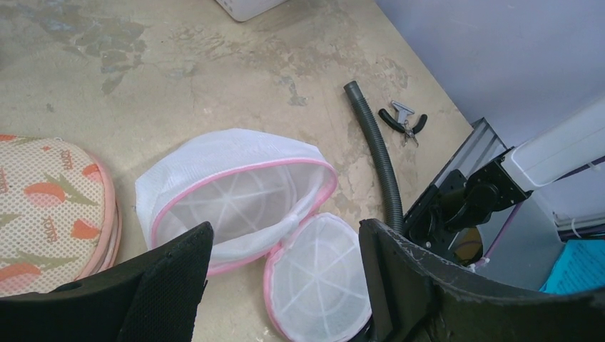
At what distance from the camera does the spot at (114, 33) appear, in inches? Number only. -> 14.9
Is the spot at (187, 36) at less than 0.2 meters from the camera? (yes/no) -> no
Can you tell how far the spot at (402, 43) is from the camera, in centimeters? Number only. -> 66.2
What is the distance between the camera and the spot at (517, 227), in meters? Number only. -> 0.601
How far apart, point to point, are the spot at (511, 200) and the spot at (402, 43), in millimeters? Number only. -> 419
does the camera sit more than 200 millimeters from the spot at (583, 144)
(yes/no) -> yes
